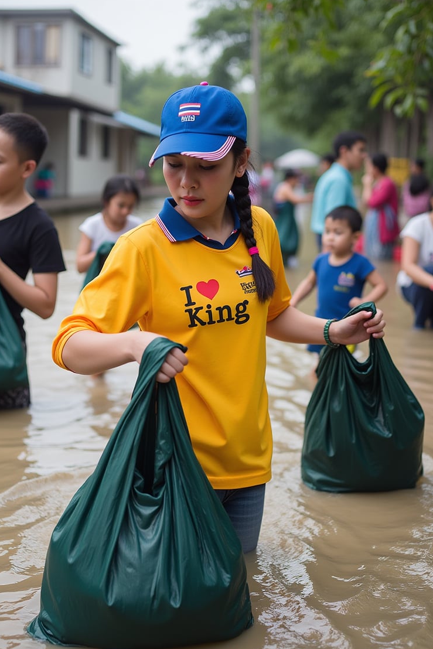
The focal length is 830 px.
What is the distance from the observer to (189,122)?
2381 mm

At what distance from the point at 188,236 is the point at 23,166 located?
2309 mm

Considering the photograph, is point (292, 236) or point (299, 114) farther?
point (299, 114)

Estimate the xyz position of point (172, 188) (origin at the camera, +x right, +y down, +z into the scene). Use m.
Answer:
(-0.13, -0.40, 2.47)

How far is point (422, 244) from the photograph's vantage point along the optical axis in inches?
294

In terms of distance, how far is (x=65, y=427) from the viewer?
15.8 ft

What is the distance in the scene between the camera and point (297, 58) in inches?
985

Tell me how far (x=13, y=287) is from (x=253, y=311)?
2.27 m

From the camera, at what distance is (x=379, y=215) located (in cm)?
1298

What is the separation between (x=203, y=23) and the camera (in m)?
50.2

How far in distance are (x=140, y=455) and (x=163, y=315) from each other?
1.42ft

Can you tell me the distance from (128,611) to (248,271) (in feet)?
3.57

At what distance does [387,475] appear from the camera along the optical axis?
3843mm

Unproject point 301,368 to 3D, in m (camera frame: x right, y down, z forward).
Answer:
(0.66, 0.34, 6.46)

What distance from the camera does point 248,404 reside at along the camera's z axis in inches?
103

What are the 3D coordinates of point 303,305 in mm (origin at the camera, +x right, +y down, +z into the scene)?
(950, -207, 9052)

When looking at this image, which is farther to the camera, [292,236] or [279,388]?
[292,236]

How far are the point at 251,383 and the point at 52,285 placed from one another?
227 centimetres

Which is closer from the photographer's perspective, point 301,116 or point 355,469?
point 355,469

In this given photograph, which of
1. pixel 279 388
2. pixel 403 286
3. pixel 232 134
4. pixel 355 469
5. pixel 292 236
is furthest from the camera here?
pixel 292 236

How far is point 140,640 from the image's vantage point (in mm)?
2316

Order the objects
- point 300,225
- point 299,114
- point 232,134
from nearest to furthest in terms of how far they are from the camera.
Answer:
point 232,134 → point 300,225 → point 299,114

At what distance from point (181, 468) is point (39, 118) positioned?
2832 centimetres
